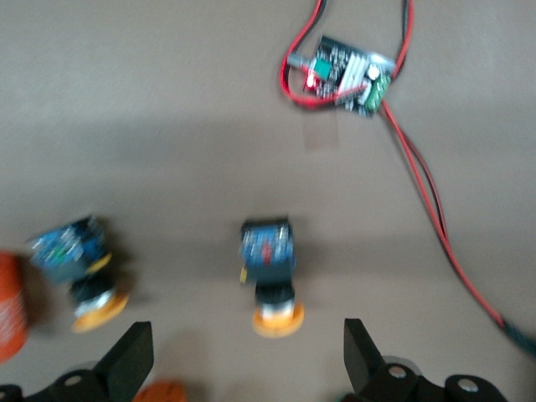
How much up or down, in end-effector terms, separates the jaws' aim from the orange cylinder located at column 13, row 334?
down 2.0 inches

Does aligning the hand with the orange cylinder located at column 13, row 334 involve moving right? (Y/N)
N

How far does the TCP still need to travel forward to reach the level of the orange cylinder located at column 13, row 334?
3.6 inches

